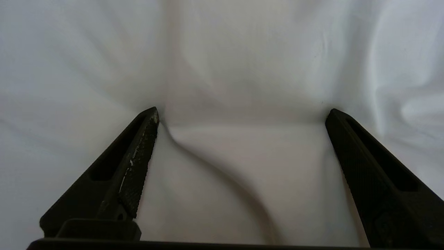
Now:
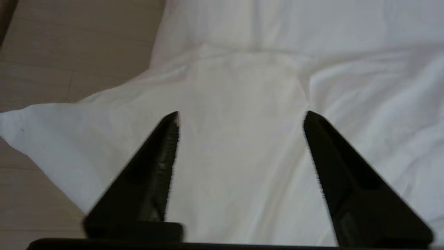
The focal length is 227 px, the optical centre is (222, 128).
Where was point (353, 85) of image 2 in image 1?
out of view
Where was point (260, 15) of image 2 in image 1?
out of view
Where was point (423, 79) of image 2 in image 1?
out of view
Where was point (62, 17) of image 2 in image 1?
out of view
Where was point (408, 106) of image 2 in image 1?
out of view
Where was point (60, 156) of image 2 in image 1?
out of view
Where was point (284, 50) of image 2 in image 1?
out of view
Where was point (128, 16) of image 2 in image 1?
out of view
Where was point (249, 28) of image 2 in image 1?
out of view
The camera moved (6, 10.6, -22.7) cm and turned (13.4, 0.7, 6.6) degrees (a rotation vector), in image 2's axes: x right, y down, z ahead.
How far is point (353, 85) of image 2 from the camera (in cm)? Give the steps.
Same point in image 1: out of view, so can't triangulate
Depth: about 32.5 cm
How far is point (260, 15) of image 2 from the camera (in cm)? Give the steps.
Same point in image 1: out of view, so can't triangulate
Depth: about 40.2 cm
